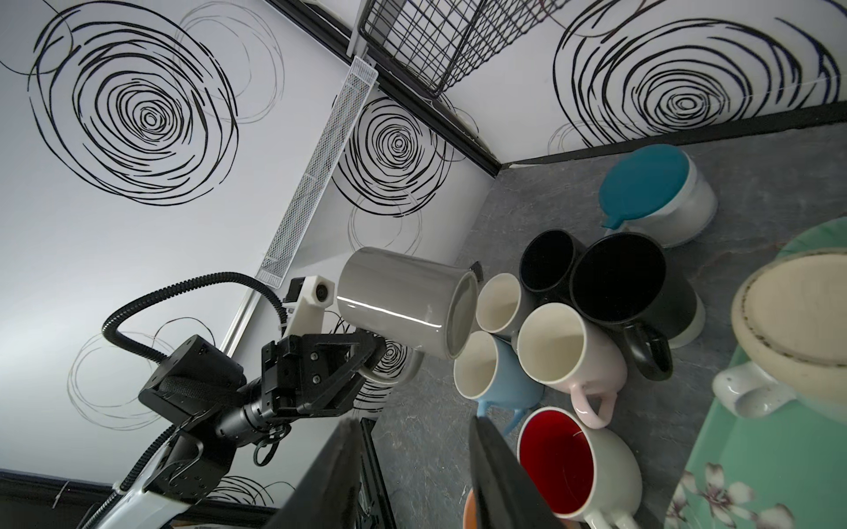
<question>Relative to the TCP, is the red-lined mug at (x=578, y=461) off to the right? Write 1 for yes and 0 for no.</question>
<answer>1</answer>
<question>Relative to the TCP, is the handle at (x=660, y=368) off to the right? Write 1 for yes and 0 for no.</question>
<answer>1</answer>
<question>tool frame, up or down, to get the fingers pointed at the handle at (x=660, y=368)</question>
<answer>For pointing at the handle at (x=660, y=368), the required vertical shift in the gripper's own frame is down.</answer>
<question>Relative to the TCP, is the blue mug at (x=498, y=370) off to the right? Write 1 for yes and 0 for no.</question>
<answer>1</answer>
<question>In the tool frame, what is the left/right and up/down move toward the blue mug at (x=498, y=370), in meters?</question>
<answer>The in-plane displacement from the gripper axis to the blue mug at (x=498, y=370) amounts to 0.103 meters to the right and 0.176 meters down.</answer>
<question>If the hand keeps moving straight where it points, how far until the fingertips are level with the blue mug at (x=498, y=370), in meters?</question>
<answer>About 0.197 meters along the axis.</answer>
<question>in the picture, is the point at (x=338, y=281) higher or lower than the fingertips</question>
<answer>In the picture, the point at (x=338, y=281) appears higher than the fingertips.</answer>
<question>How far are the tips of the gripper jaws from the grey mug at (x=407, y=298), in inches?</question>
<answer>5.1 inches away.</answer>
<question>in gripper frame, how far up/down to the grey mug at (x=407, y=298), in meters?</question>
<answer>The up/down offset of the grey mug at (x=407, y=298) from the tool axis, in the gripper frame, is 0.035 meters down.</answer>
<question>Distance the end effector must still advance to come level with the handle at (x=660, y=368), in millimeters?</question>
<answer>Approximately 135 millimeters.</answer>
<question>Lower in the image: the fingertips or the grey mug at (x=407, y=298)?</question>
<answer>The fingertips are lower in the image.</answer>
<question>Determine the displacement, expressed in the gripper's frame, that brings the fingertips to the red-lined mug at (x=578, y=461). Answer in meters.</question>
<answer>You'd move 0.180 meters to the right, 0.236 meters down and 0.131 meters forward.</answer>
